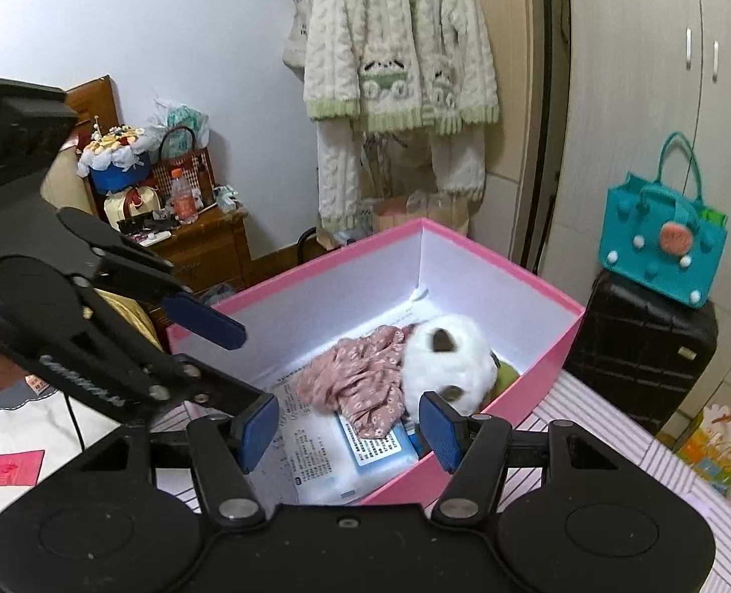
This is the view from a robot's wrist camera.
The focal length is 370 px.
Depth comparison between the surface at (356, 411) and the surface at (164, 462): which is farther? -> The surface at (356, 411)
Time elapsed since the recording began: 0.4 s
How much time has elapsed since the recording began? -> The elapsed time since the recording began is 0.4 s.
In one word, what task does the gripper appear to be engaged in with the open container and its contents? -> Sorting
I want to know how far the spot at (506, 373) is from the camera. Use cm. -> 32.0 centimetres
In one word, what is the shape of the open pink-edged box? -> Rectangular
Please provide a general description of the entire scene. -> A dark gripper with blue tips is positioned near an open white box with pink edges, which holds a black-and-white plush item, a crumpled pink patterned cloth and a printed package. The box rests on a striped surface in a furnished room. In the background are a cluttered wooden nightstand, hanging cream-coloured knitted clothing, pale cabinets and a teal bag on top of a black suitcase.
